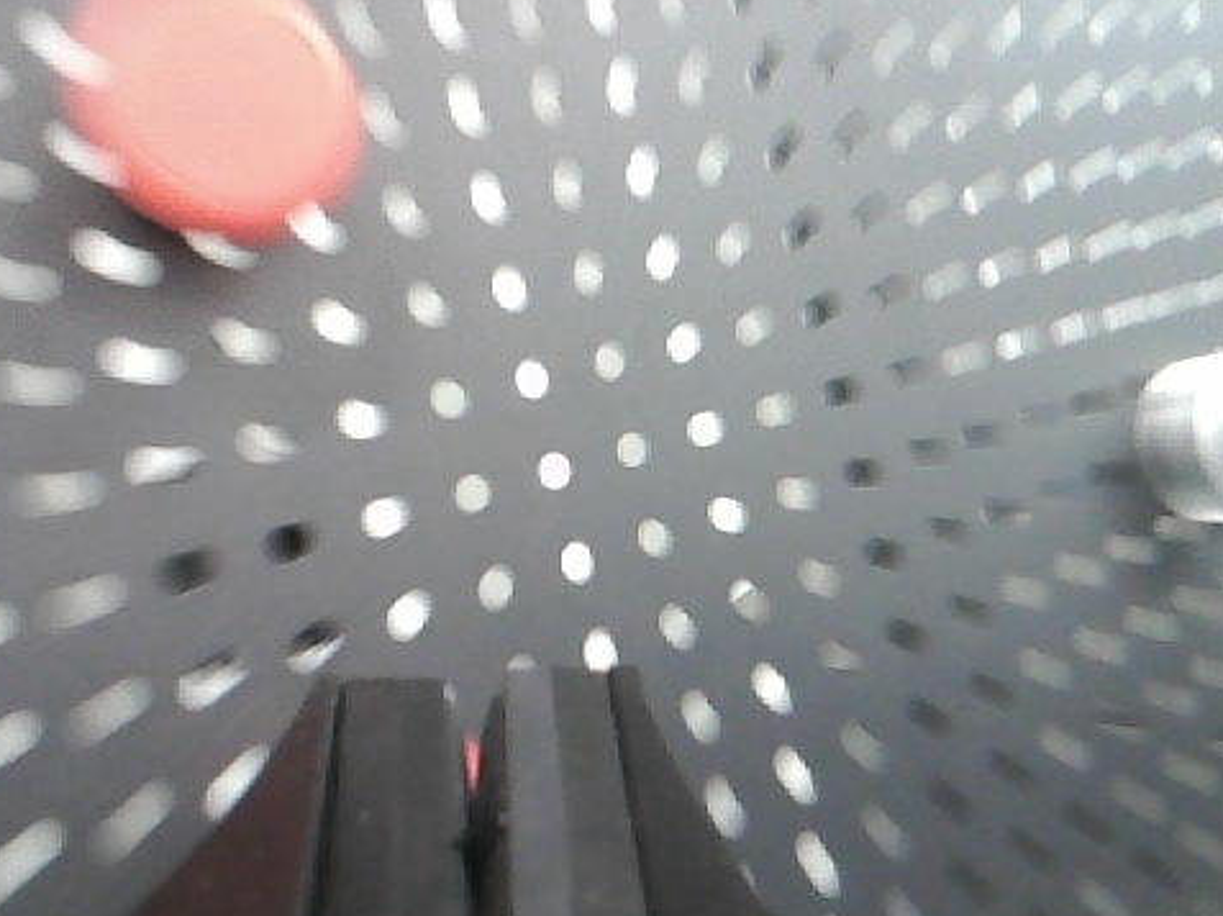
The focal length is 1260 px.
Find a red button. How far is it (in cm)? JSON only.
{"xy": [214, 88], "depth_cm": 17.0}
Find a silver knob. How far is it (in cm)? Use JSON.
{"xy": [1216, 432], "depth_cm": 26.0}
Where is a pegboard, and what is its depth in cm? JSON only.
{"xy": [706, 391], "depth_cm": 22.5}
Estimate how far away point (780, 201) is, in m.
0.236
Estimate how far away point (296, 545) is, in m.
0.196
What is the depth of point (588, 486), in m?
0.214
